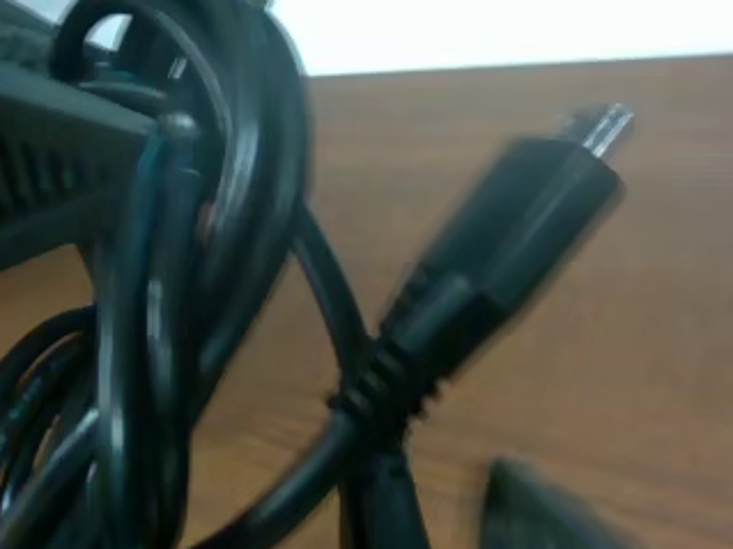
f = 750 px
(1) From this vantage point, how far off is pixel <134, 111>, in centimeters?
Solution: About 13.0 cm
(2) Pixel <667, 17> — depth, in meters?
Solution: About 0.625 m
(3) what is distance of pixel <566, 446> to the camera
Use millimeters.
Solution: About 423 mm
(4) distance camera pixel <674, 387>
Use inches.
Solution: About 17.1 in
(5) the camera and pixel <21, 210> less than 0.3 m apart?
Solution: Yes
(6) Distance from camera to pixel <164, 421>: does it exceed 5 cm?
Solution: Yes
